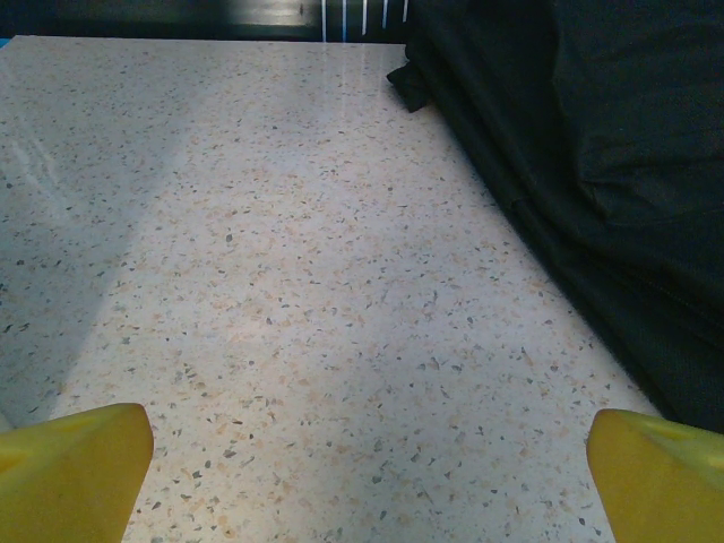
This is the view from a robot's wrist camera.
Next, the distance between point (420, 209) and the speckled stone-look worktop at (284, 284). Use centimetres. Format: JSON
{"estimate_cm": 8.9}
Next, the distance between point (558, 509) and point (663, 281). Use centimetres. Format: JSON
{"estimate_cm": 10.0}
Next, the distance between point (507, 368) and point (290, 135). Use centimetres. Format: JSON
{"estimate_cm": 20.1}
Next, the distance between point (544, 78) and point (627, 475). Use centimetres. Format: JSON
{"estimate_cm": 21.7}
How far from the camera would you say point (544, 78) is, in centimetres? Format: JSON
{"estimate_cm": 23.7}
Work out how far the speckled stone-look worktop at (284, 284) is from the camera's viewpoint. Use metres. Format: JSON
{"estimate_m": 0.208}
